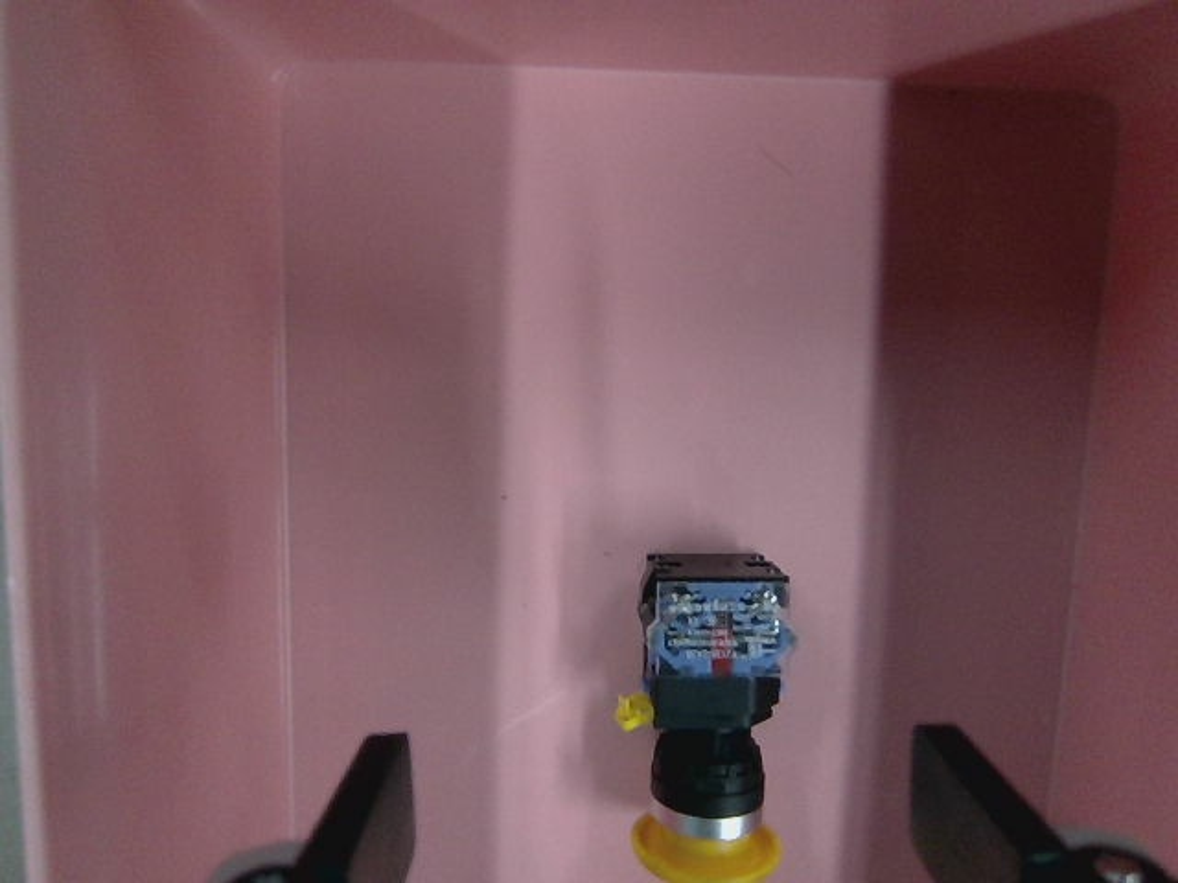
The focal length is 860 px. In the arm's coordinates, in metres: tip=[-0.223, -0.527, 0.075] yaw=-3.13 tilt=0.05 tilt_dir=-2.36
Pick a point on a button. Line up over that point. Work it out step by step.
Button: pixel (716, 709)
Spot straight below the gripper: (640, 685)
Gap right in the picture ≈ 0.017 m
Gap up in the picture ≈ -0.004 m
Picture right, in the arm's axes = (cos(yaw), sin(yaw)) = (cos(-3.13), sin(-3.13)) = (-1.000, -0.012)
Picture up, in the arm's axes = (-sin(yaw), cos(yaw)) = (0.012, -1.000)
Move = gap right × picture right + gap up × picture up = 0.017 × (-1.000, -0.012) + (-0.004) × (0.012, -1.000) = (-0.017, 0.004) m
Target = tip + move = (-0.223, -0.527) + (-0.017, 0.004) = (-0.240, -0.523) m
Length of the move = √((-0.017)² + 0.004²) = 0.017 m
Already lined up (within 0.02 m)? 0.017 < 0.02, so yes
